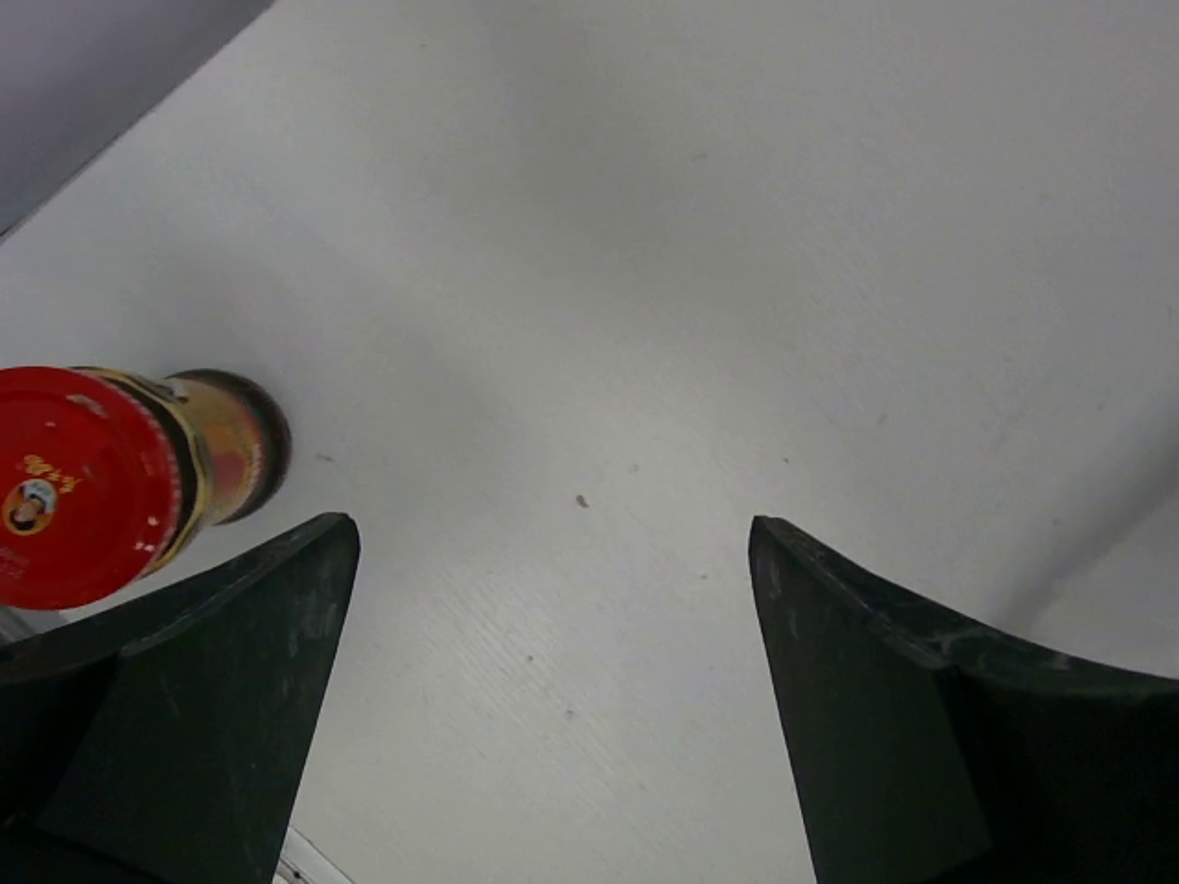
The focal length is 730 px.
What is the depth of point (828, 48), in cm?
33.3
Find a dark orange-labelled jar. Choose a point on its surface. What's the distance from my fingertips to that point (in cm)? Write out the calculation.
Where the fingertips would meet: at (549, 530), depth ≈ 14.9 cm
Dark orange-labelled jar: at (120, 461), depth ≈ 18.9 cm
Forward = object depth - fingertip depth = 18.9 - 14.9 = 4.0 cm
Right of the fingertips ≈ -11.5 cm
Down from the fingertips ≈ -1.3 cm
Straight-line distance = sqrt(forward^2 + right^2 + down^2) = sqrt(4.0^2 + (-11.5)^2 + (-1.3)^2) = 12.2 cm
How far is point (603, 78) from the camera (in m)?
0.323
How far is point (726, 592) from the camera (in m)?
0.354
